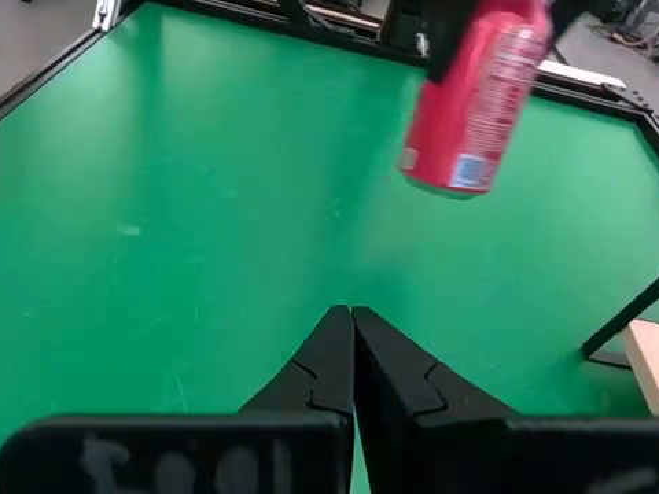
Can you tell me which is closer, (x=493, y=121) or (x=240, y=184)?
(x=493, y=121)

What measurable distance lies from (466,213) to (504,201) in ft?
0.189

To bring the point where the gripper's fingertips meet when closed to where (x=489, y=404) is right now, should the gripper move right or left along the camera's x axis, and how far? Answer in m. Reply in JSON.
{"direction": "right", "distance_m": 0.017}

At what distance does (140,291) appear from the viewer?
0.957 ft

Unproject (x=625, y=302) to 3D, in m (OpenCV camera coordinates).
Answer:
(0.253, 0.048, 0.393)

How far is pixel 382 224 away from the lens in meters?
0.396

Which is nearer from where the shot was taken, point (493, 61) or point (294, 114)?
point (493, 61)

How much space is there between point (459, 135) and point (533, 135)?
35.2cm

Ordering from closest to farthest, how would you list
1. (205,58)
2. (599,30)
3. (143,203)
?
(143,203), (205,58), (599,30)

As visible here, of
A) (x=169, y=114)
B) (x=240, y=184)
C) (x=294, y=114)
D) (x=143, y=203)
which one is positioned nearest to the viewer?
(x=143, y=203)

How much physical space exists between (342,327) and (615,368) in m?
0.333

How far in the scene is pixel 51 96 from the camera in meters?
0.421

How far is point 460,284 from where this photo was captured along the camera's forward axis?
365 millimetres

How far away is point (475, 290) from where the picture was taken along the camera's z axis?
0.365 meters

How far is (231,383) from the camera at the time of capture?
262mm

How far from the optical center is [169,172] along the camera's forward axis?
382 mm

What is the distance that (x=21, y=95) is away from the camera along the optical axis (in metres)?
0.415

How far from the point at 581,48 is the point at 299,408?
156.67 inches

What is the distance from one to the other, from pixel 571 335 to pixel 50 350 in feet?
1.192

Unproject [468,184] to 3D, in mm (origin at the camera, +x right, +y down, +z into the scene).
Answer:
(90, -41, 297)

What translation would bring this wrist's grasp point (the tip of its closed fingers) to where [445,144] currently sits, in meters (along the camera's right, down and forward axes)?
(0.067, -0.083, 0.177)

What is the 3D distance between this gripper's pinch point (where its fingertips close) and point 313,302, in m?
0.211

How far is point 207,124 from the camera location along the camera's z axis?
445 mm

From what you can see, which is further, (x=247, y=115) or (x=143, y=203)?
(x=247, y=115)

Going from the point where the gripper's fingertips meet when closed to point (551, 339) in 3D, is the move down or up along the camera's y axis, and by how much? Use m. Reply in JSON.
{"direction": "down", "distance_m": 0.051}

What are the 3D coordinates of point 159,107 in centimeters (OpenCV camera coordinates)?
(-17.2, -14.1, 44.6)

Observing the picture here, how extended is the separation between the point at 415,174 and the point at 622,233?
11.52 inches
